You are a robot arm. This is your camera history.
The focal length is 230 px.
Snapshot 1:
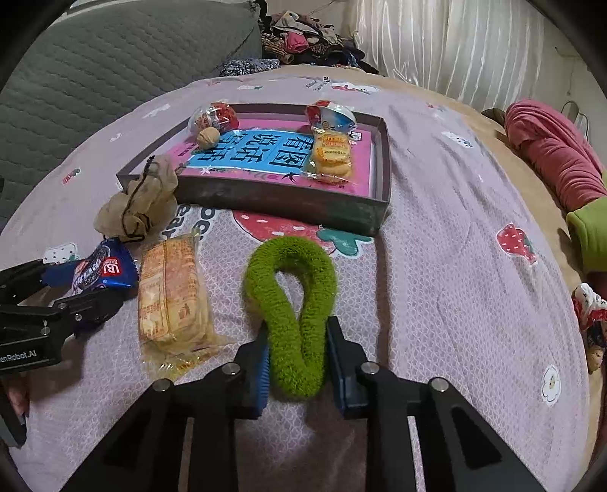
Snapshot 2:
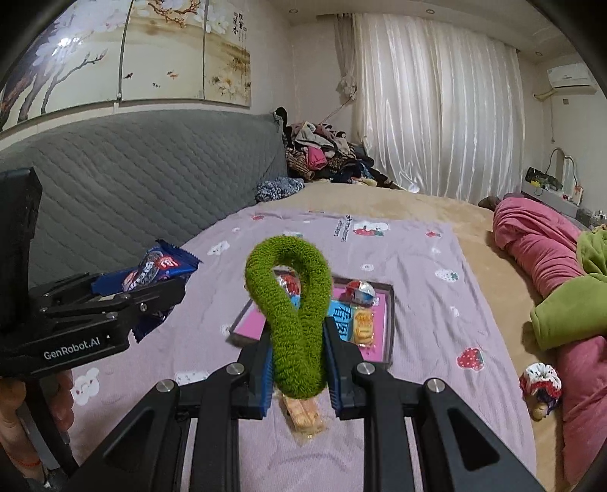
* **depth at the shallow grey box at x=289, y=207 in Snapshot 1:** 18.3 cm
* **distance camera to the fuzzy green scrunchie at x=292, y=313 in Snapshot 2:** 10.3 cm
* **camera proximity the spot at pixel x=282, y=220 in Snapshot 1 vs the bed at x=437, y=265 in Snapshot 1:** the bed at x=437, y=265 in Snapshot 1
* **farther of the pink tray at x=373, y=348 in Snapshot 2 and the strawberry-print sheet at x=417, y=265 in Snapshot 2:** the strawberry-print sheet
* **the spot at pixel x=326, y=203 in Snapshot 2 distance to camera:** 119.9 cm
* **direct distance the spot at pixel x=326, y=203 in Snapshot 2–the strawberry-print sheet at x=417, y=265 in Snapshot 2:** 69.8 cm
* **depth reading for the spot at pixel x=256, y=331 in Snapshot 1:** 12.2 cm
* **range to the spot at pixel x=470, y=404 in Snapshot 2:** 24.8 cm
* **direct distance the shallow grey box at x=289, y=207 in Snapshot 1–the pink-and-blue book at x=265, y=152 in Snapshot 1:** 12.1 cm
